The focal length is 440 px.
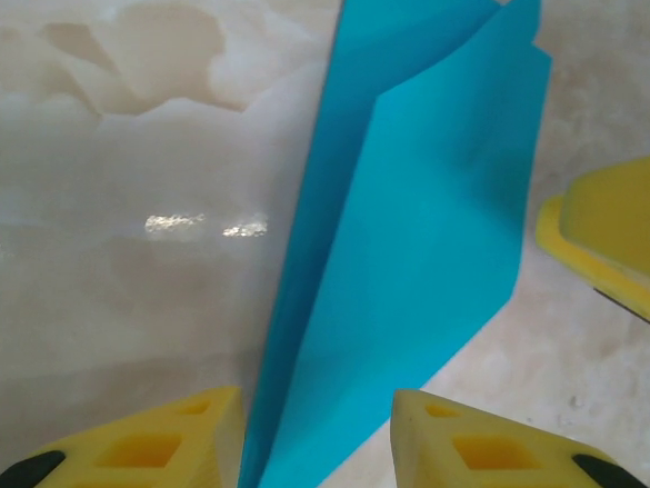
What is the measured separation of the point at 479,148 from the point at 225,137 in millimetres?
91

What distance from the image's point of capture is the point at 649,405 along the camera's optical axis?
224 mm

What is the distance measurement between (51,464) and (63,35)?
86 mm

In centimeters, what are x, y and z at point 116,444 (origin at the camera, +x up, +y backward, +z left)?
(-3.2, -6.8, 3.3)

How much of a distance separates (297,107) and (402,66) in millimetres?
41

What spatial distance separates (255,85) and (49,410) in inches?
3.67

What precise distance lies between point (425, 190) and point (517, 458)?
0.091 m

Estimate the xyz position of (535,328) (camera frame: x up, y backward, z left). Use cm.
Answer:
(-3.4, -17.7, -8.5)

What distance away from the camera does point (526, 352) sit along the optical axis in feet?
0.574

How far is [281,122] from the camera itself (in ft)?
0.395

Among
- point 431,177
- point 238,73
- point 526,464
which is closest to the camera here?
point 526,464

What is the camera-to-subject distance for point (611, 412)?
207 mm

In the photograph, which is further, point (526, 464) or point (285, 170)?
point (285, 170)

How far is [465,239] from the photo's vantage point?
0.155m

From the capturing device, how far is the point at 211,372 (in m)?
0.113

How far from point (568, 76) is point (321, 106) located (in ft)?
0.389

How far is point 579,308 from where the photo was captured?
0.191m

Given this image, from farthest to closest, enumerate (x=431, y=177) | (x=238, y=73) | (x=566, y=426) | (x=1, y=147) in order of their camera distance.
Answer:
(x=566, y=426), (x=431, y=177), (x=238, y=73), (x=1, y=147)

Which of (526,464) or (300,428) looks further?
(300,428)

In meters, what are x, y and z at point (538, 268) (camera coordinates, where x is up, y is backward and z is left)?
(-0.010, -0.176, -0.086)

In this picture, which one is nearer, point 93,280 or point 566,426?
point 93,280

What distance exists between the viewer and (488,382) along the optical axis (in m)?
0.165

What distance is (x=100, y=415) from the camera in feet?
0.331
